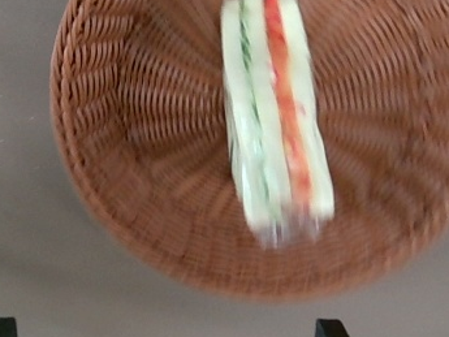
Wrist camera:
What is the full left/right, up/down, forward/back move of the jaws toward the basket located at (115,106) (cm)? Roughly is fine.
6 to the left, 6 up and 23 forward

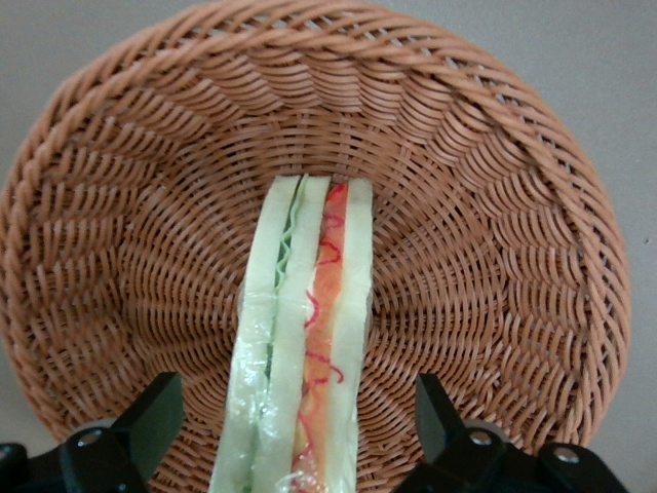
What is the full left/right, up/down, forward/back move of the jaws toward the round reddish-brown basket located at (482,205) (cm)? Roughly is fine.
9 to the right, 7 up and 5 forward

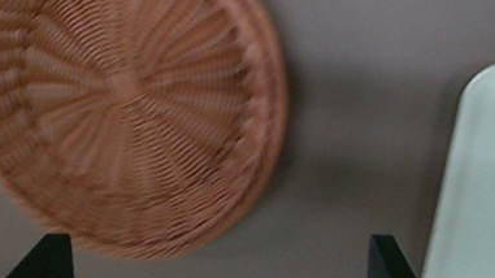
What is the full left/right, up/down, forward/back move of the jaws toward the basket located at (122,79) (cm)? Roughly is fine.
11 to the left, 0 up and 29 forward

